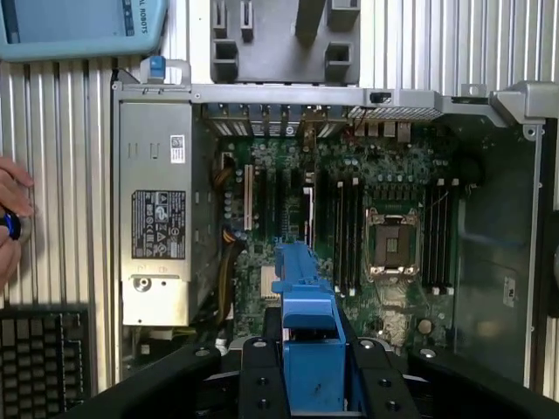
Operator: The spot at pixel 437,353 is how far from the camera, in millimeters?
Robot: The spot at pixel 437,353 sits about 101 mm away.
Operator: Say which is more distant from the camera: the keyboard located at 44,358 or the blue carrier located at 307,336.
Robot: The keyboard is further away.
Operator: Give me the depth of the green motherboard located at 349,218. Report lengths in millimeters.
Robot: Close to 466 mm.
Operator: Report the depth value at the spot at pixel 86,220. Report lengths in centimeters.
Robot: I'd estimate 48.9 cm.
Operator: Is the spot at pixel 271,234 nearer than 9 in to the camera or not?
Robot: No.
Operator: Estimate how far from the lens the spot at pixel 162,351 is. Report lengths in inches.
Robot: It's roughly 15.2 in from the lens.
